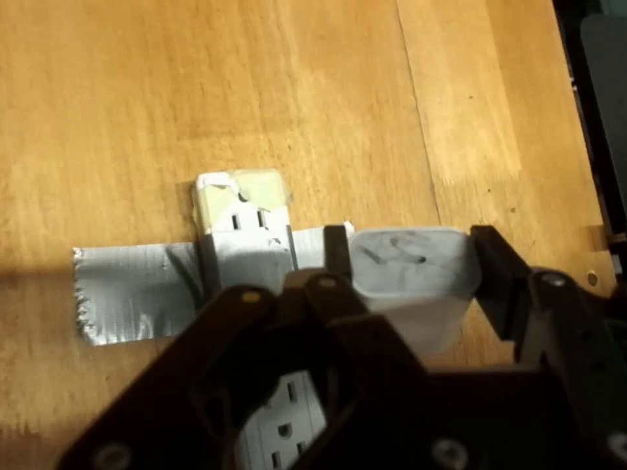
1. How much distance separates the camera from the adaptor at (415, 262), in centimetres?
I'd say 15.3 cm.
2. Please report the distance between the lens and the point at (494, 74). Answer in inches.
13.9 in or so.
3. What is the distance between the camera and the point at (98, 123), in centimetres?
It's roughly 25.7 cm from the lens.
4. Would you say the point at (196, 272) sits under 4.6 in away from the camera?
No
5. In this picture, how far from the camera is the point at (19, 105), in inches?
Its depth is about 9.7 in.
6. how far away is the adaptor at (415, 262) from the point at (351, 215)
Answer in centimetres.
14.6 cm or so.
